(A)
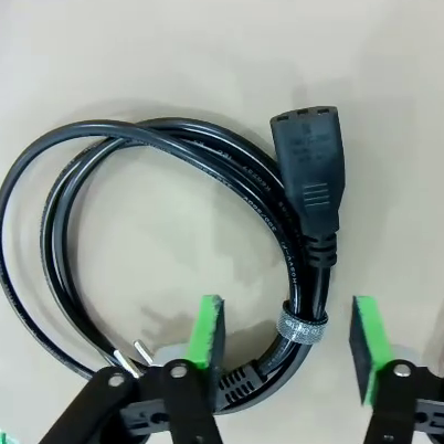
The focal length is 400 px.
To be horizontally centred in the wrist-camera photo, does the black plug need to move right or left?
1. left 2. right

1

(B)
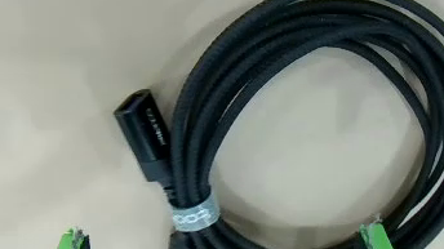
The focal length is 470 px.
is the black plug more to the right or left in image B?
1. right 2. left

2

